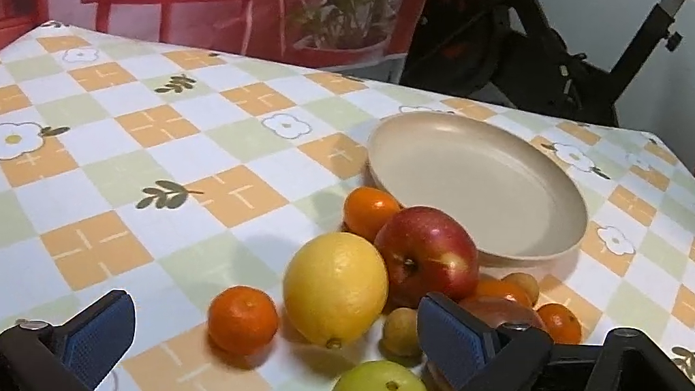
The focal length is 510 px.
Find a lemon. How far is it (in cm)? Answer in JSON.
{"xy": [335, 282], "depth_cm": 24.9}
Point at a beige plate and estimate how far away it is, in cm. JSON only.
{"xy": [524, 214], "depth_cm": 39.2}
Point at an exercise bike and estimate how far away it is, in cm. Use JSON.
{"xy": [467, 45], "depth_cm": 138.4}
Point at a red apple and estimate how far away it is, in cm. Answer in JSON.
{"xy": [429, 254], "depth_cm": 27.0}
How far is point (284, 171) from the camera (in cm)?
40.1
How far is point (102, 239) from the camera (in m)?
0.31
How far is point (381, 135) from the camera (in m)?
0.42
